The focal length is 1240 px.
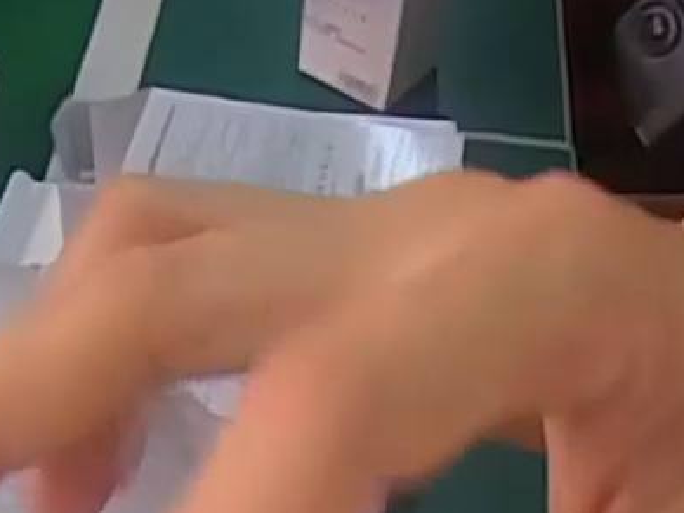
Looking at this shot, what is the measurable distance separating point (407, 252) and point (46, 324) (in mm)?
46

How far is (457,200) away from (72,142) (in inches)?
22.68

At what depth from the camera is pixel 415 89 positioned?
858 mm

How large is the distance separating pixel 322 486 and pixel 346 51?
676mm

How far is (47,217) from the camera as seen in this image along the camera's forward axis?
651 mm

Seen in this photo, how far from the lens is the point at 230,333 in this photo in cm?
15.5

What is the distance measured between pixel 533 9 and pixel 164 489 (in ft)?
2.584

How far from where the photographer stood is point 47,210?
652 millimetres

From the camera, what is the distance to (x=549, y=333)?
5.72 inches

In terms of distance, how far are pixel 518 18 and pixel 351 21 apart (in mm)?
167

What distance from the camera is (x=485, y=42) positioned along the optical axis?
2.792 ft

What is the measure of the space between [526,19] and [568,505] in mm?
761

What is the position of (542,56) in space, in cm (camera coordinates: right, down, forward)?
(14.7, -14.7, 90.1)

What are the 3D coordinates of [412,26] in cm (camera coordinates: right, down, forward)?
(4.6, -15.0, 80.5)

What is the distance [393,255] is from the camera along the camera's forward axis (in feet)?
0.521

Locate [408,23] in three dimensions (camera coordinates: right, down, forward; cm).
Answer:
(4.3, -15.1, 80.0)

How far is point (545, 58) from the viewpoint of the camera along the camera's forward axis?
90.1cm

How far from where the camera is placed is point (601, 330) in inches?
5.85
